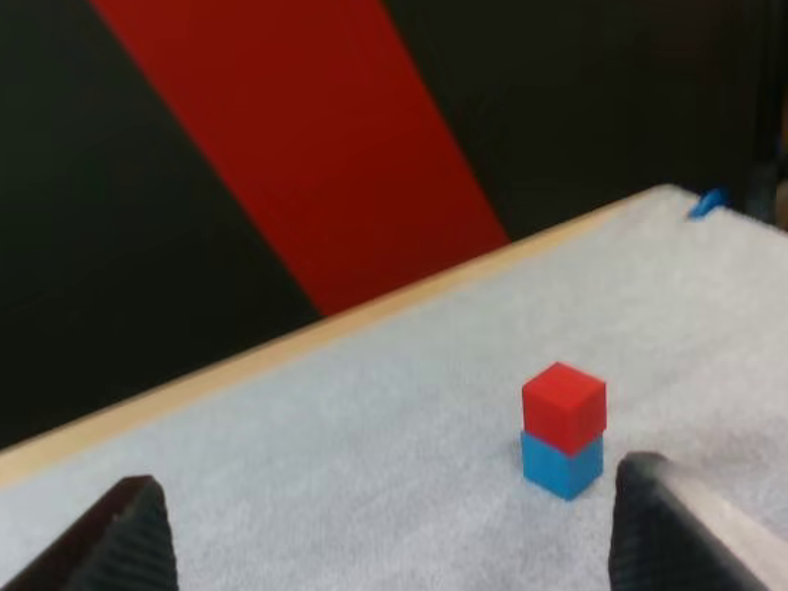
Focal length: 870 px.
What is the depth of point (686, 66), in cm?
128.8
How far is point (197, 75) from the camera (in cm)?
96.3
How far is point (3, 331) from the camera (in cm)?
95.4
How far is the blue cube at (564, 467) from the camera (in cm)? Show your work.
Physical size: about 5.1 cm
Endpoints: (523, 464), (602, 470)
Size in the image = sqrt((602 - 523)^2 + (470 - 464)^2) = 79 px
Depth = focal length * physical size / size in the image = 870 * 5.1 / 79 = 56.2 cm
